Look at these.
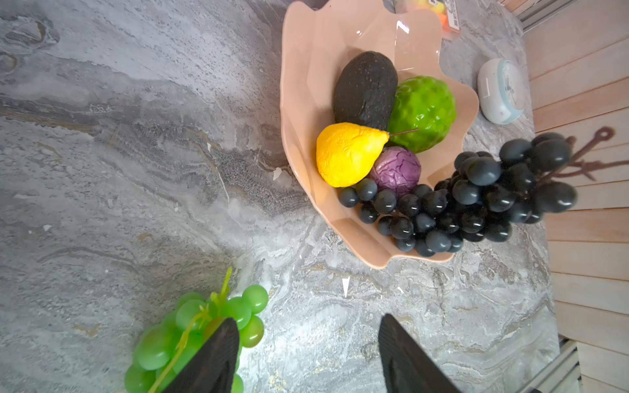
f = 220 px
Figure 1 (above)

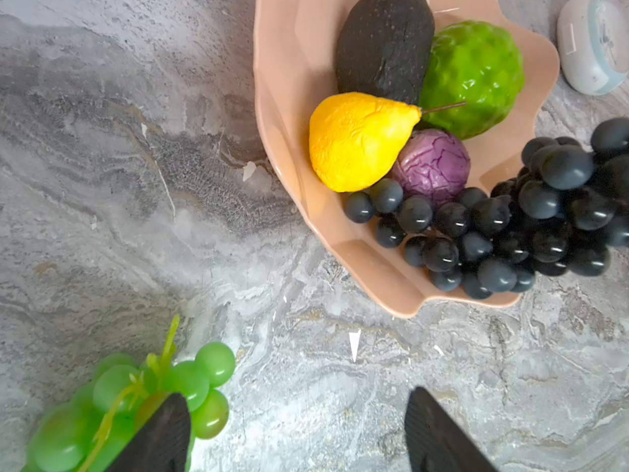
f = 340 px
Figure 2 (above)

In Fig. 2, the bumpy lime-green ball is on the right.
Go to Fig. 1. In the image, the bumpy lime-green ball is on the right.
